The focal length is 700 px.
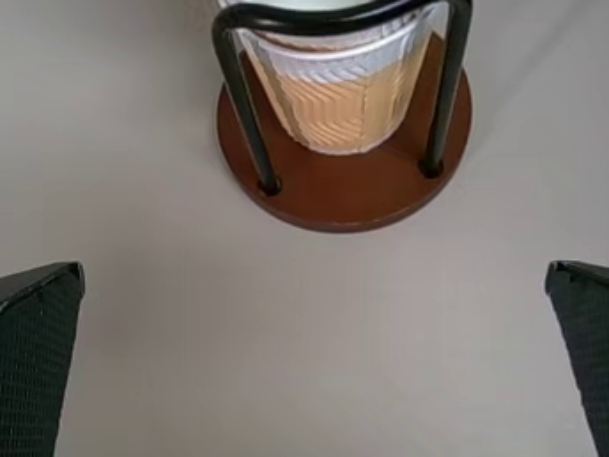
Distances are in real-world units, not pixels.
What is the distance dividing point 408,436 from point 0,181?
0.678ft

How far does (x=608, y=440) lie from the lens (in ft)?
0.30

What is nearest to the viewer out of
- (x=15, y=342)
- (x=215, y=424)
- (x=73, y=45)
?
(x=15, y=342)

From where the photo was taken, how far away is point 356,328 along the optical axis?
0.892ft

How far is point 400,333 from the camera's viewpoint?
270 mm

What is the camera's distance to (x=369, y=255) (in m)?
0.28

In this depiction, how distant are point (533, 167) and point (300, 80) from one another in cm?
12.1

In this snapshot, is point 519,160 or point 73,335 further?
point 519,160

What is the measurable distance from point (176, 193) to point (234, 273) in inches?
1.74

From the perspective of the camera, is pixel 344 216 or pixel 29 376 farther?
pixel 344 216

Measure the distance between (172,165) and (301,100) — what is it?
9.1 cm

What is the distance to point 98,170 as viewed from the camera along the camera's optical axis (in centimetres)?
30.2

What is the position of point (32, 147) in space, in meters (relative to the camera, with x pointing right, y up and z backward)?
(-0.125, 0.037, -0.310)

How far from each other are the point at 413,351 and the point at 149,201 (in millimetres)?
125

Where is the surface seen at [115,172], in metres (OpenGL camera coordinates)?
(-0.083, 0.025, -0.301)

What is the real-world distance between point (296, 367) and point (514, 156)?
0.12 metres

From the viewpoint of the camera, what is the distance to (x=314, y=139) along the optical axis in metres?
0.27

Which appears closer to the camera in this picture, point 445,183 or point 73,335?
point 73,335

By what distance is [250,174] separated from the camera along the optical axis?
287mm

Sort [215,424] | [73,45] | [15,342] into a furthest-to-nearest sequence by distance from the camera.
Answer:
[73,45], [215,424], [15,342]

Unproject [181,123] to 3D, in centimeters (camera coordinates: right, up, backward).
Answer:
(-5.5, 4.7, -30.6)

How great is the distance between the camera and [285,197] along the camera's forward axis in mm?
282

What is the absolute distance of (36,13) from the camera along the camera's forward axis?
33.5 centimetres
